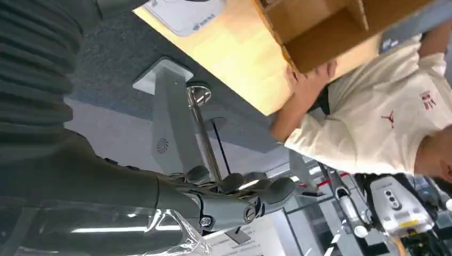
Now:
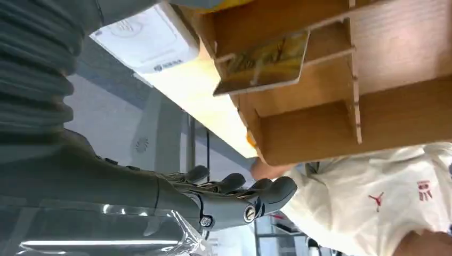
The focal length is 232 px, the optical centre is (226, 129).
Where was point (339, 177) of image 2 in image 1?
[351, 109]
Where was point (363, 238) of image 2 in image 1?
[387, 154]
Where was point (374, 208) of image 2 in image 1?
[389, 125]
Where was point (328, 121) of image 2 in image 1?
[338, 26]
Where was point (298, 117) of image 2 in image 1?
[314, 32]
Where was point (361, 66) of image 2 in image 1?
out of view
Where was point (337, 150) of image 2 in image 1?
[352, 42]
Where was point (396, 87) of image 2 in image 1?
out of view
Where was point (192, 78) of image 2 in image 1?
[217, 37]
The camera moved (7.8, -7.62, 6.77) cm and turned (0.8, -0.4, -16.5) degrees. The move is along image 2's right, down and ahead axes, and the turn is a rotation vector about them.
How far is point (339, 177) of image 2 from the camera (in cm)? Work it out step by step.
Match in image 1: (351, 109)
Lens distortion: small
Without the rotation = (351, 109) rotated by (-0.8, 0.4, 16.5) degrees = (353, 149)
Disparity in y = 149 - 177 = -28 px
Pixels from centre = 149 - 129 = 20 px
Depth = (focal length * move down - pixels from centre * move ahead) / disparity = (232 * (-7.62) - 20 * 6.77) / (-28) = (-1767.84 - 135.4) / (-28) = -1903.24 / (-28) = 68.0 cm
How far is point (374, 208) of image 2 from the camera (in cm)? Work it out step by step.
Match in image 1: (389, 125)
Lens distortion: small
Without the rotation = (389, 125) rotated by (-0.8, 0.4, 16.5) degrees = (386, 175)
Disparity in y = 175 - 208 = -33 px
Pixels from centre = 175 - 129 = 46 px
Depth = (focal length * move down - pixels from centre * move ahead) / disparity = (232 * (-7.62) - 46 * 6.77) / (-33) = (-1767.84 - 311.42) / (-33) = -2079.26 / (-33) = 63.0 cm
